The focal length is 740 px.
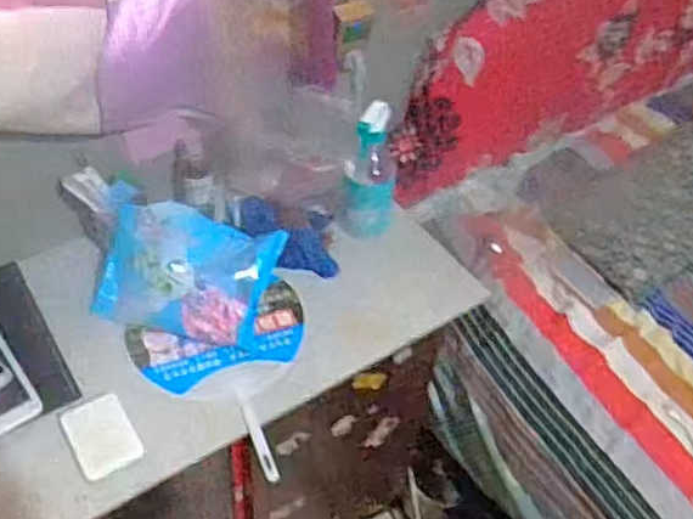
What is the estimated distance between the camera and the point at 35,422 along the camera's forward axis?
0.845 m

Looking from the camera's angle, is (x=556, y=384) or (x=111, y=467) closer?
(x=111, y=467)

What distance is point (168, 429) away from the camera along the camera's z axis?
868mm

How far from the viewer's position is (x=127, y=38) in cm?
88.2

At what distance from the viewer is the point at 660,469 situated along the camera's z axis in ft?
3.583

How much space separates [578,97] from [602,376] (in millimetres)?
575

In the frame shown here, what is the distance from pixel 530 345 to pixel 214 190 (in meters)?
0.559

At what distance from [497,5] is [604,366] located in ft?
2.043

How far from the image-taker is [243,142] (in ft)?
3.371

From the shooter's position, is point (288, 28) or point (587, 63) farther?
point (587, 63)

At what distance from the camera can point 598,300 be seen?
4.231ft

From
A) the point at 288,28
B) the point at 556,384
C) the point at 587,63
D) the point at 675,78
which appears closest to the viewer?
the point at 288,28

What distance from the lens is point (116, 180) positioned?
3.325ft

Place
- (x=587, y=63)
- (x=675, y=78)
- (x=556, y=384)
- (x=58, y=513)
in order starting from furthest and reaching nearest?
(x=675, y=78), (x=587, y=63), (x=556, y=384), (x=58, y=513)

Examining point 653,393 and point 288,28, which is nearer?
point 288,28

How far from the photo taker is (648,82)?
5.181 feet

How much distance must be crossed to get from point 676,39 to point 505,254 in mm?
664

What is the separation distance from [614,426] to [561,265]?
0.300 m

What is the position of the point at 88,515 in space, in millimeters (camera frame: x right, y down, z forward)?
(-277, 275, 802)

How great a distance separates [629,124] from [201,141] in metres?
1.011

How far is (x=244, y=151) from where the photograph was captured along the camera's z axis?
3.393 ft

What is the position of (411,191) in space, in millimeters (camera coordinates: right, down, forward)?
(120, -126, 1365)

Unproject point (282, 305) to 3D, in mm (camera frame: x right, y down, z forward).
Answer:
(-86, 62, 1004)
